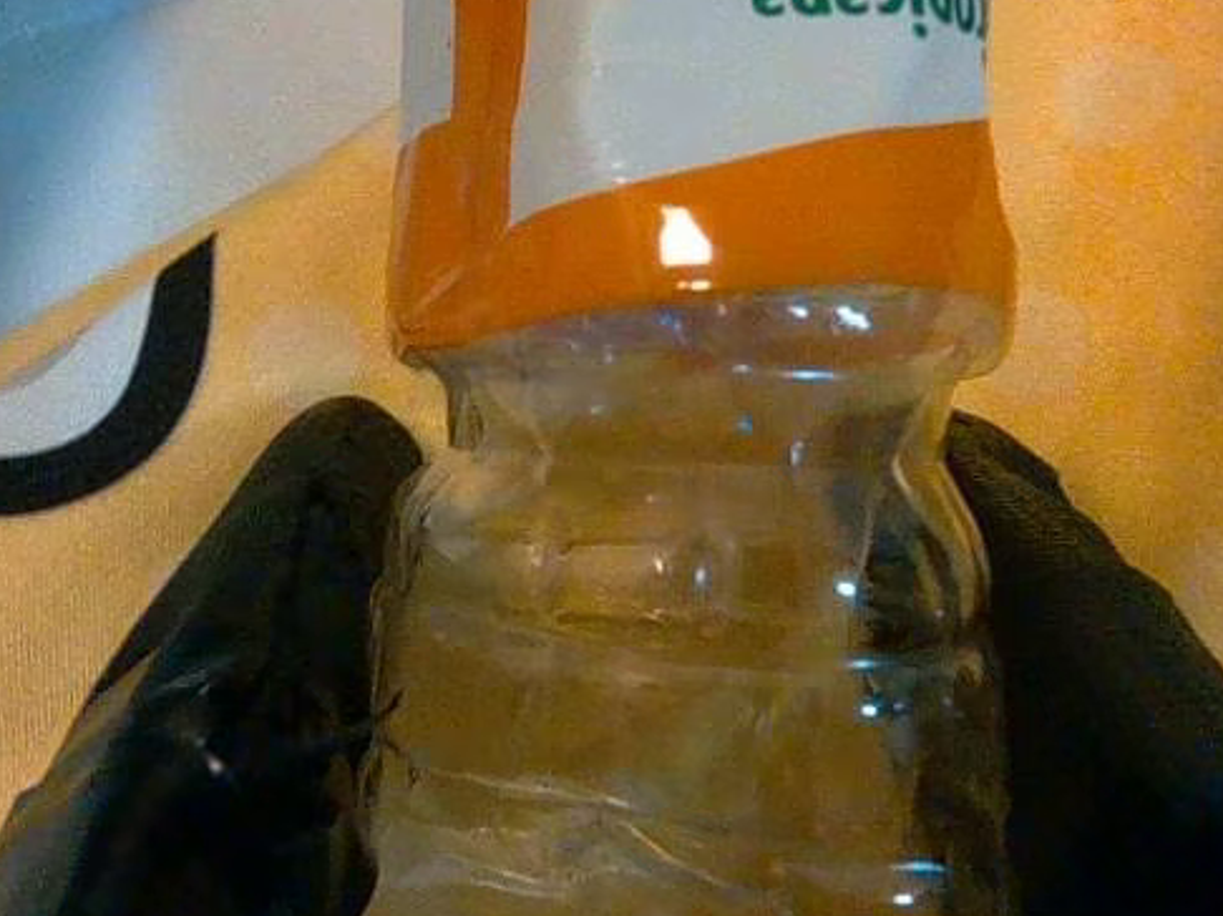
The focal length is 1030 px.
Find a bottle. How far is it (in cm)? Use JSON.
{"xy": [688, 698], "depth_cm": 7.5}
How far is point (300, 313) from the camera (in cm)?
11.5
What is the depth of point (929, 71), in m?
0.07
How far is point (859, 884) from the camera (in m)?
0.07
